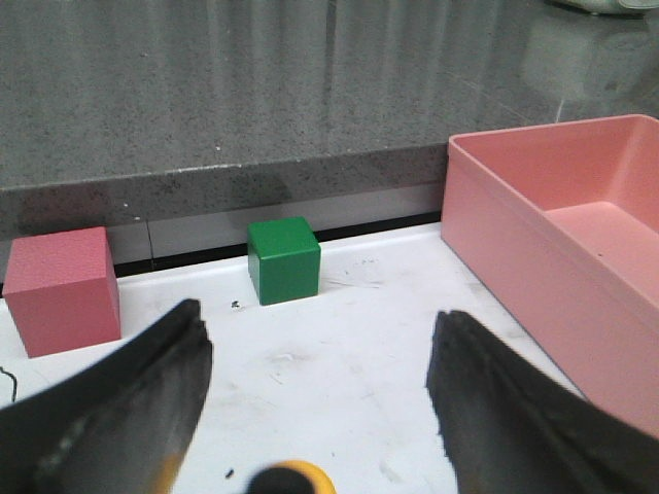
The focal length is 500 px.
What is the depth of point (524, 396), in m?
0.08
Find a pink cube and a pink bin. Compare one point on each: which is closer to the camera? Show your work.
Pink cube: pixel (60, 293), depth ≈ 32.5 cm
Pink bin: pixel (533, 246), depth ≈ 36.1 cm
Comparison: 32.5 < 36.1
Closer: pink cube
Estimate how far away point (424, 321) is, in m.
0.40
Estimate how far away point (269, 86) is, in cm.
54.3
